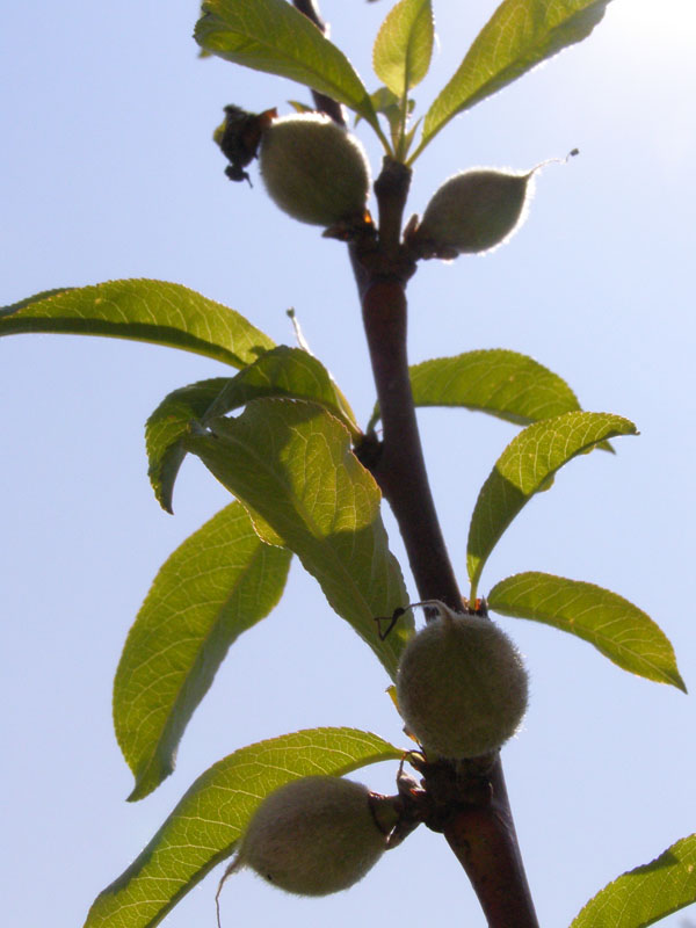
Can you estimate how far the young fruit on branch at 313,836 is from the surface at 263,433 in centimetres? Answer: Roughly 5.0 centimeters.
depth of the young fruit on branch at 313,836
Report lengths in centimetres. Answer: Roughly 17.7 centimeters.
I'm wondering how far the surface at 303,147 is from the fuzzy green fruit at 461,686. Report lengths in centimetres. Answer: Roughly 9.8 centimeters.
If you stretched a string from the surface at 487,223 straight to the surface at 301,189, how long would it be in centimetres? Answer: Roughly 3.1 centimeters.
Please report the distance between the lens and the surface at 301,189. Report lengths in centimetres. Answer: Roughly 23.3 centimeters.
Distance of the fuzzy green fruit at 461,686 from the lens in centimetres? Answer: Roughly 17.3 centimeters.
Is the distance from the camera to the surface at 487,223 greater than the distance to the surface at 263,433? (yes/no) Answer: Yes.
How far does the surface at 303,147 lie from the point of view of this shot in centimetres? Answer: Roughly 23.0 centimeters.
